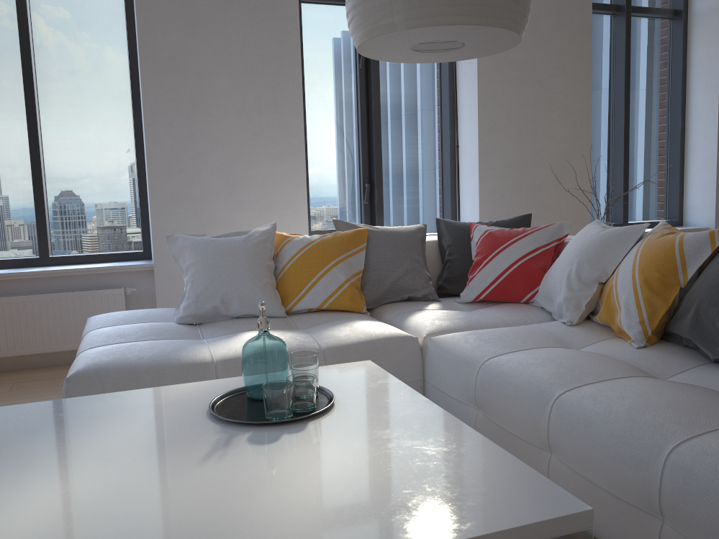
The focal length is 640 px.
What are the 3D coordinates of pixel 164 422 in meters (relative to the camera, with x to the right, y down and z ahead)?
(-0.48, 0.38, 1.59)

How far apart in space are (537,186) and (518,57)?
95 centimetres

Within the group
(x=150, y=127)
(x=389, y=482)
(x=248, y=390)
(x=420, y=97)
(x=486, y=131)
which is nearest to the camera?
(x=389, y=482)

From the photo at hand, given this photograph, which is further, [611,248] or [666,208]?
[666,208]

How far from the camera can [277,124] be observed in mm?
4135

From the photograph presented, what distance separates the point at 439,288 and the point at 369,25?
1.78 m

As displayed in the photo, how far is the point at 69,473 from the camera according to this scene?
1.31 metres

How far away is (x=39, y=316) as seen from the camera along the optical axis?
3.82 m

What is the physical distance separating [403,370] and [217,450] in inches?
49.9

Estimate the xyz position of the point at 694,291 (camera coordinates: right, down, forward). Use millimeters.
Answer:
(1117, 72, 2123)

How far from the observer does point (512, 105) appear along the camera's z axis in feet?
15.4

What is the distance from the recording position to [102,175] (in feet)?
13.9

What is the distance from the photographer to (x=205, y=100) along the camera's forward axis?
397cm

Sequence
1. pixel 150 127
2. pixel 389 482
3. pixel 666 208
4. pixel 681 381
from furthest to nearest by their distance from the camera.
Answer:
pixel 666 208
pixel 150 127
pixel 681 381
pixel 389 482

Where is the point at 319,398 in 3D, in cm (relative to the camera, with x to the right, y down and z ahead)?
(-11, 35, 172)

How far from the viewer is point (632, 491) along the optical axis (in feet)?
4.97

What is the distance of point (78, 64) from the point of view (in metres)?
4.13

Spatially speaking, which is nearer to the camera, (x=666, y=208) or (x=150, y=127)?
(x=150, y=127)

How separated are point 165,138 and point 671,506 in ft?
11.2

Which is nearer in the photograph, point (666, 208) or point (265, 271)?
point (265, 271)

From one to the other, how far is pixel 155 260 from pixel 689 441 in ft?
10.7

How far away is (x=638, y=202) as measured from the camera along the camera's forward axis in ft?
18.9

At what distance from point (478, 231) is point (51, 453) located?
2409 millimetres
